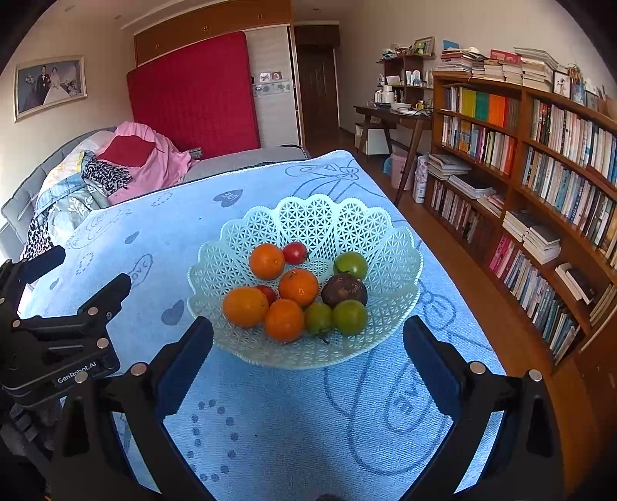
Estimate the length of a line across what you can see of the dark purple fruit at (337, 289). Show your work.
Physical size ≈ 4.0 cm
Edges: (321, 291), (365, 288)
Size in the image = sqrt((365 - 321)^2 + (291 - 288)^2) = 44 px
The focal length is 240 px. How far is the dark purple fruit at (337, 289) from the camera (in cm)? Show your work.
Distance from the camera = focal length * physical size / size in the image = 240 * 4.0 / 44 = 21.8 cm
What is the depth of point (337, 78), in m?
4.240
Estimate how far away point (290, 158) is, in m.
1.783
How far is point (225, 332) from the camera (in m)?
0.176
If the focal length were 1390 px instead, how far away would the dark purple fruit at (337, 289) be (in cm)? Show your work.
Distance from the camera = focal length * physical size / size in the image = 1390 * 4.0 / 44 = 126.4 cm
